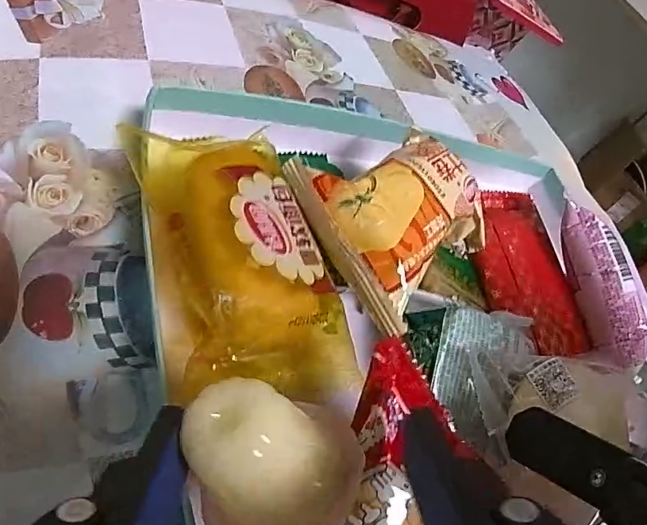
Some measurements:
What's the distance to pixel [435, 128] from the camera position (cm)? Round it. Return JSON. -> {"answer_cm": 35}
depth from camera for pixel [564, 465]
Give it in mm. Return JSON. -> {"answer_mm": 125}
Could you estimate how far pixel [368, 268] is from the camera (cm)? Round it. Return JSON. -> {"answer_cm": 16}
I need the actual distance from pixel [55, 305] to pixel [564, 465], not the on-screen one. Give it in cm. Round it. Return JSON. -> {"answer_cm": 18}
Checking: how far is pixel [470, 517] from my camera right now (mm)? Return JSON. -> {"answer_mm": 73}
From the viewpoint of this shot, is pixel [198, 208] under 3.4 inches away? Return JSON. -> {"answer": false}
